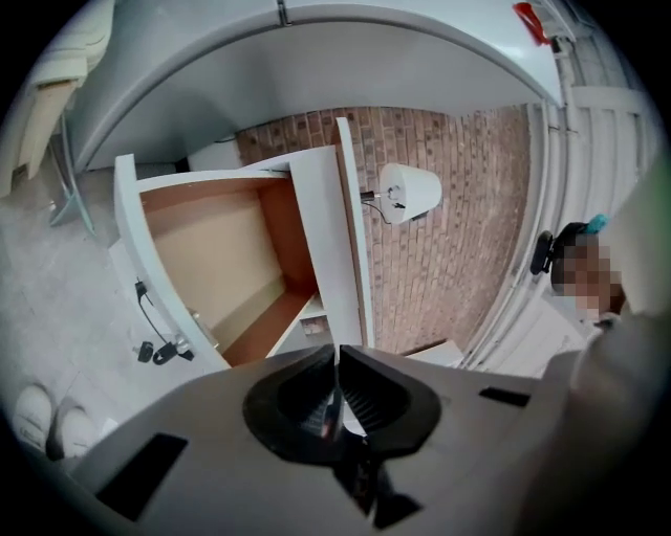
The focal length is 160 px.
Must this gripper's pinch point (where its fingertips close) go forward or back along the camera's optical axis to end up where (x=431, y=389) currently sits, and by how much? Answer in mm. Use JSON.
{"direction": "back", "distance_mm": 63}

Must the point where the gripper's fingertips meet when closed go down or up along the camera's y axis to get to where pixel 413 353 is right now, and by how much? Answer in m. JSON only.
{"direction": "down", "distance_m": 1.032}

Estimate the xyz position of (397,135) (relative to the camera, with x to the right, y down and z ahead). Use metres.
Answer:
(0.315, -0.673, 0.655)

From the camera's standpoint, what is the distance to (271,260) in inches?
15.12

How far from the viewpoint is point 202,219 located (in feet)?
0.724

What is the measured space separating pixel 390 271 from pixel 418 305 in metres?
0.500

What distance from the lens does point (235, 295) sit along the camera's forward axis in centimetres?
28.4

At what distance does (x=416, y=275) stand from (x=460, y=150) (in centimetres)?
90.2

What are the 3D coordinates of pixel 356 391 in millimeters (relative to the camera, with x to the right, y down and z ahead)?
(13, 79, 83)

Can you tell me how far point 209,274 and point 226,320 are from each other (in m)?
0.096

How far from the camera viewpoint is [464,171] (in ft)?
2.492

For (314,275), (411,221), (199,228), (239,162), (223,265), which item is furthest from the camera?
(411,221)

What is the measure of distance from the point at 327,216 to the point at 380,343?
5.064 feet

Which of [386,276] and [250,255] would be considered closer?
[250,255]

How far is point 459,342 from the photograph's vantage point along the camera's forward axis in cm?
181.7

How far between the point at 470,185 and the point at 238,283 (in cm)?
133.4

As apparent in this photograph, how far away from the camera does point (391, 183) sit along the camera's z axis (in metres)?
0.525

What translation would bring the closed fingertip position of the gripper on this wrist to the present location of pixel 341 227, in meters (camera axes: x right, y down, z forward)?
(0.000, -0.121, 0.172)

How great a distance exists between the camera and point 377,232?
90.2 cm

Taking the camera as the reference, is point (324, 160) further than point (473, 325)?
No

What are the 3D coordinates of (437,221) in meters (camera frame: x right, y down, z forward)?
(0.653, -0.283, 0.908)

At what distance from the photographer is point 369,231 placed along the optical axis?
0.894 meters

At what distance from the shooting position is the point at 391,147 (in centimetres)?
68.3

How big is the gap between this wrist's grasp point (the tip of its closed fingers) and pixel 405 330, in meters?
1.562

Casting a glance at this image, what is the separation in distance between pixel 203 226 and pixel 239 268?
0.108 meters

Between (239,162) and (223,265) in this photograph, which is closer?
(223,265)

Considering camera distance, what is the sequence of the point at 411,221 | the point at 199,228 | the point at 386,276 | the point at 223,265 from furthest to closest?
1. the point at 386,276
2. the point at 411,221
3. the point at 223,265
4. the point at 199,228
